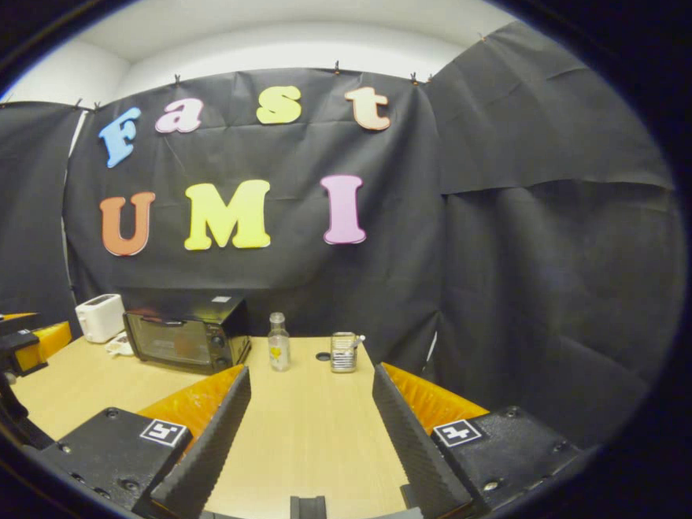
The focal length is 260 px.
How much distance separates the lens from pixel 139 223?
2.658 feet

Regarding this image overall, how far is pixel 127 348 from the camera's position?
22.97 inches

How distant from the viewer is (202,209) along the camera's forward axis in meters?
0.887

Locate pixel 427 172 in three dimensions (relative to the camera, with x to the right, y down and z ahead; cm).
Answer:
(36.8, -42.7, 100.2)

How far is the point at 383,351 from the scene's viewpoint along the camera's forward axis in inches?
41.94

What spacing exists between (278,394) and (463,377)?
2.429ft

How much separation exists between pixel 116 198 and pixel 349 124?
3.719 feet

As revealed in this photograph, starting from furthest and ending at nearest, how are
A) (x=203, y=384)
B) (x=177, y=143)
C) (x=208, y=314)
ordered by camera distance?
(x=177, y=143) > (x=208, y=314) > (x=203, y=384)

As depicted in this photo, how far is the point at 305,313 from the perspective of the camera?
992mm

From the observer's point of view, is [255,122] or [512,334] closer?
[512,334]

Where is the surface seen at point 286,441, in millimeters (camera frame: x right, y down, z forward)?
(-101, 413, 368)

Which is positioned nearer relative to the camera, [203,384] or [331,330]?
[203,384]

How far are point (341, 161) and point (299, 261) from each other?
0.494 m

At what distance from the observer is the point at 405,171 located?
1.007 meters

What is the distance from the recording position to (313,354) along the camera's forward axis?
0.772 metres

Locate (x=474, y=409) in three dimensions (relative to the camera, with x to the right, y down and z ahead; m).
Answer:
(0.063, 0.076, 0.085)

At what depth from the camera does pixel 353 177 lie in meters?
0.967

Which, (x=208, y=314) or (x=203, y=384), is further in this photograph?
(x=208, y=314)

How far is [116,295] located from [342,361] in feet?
3.138

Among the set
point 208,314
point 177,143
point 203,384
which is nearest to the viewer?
point 203,384

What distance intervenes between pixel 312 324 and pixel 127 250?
925 millimetres

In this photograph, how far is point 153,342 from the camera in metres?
0.540

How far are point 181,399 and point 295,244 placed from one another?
2.939 ft
